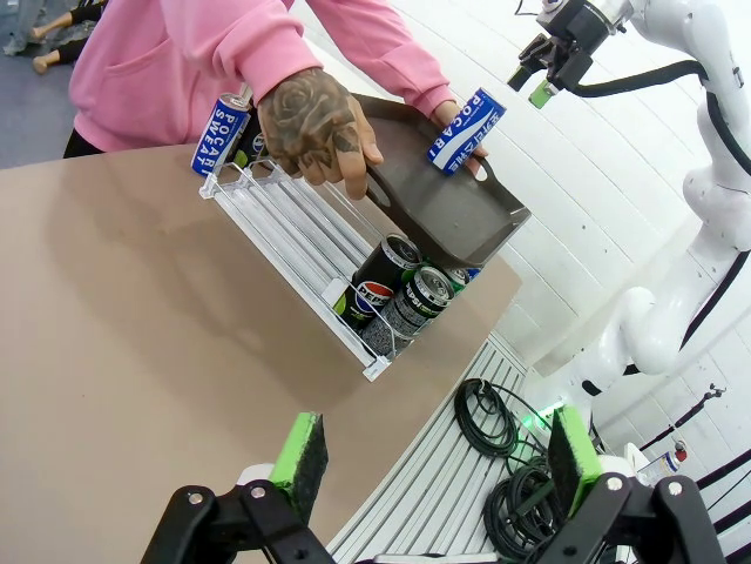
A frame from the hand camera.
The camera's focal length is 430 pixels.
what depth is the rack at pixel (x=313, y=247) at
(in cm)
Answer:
65.8 cm.
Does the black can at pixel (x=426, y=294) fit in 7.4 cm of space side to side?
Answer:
Yes.
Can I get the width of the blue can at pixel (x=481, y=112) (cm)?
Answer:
5.1 cm.
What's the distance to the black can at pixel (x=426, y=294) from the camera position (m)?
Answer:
0.487 m.
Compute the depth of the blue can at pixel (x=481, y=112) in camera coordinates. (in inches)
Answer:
21.7 in.
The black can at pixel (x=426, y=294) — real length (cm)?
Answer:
13.3 cm.
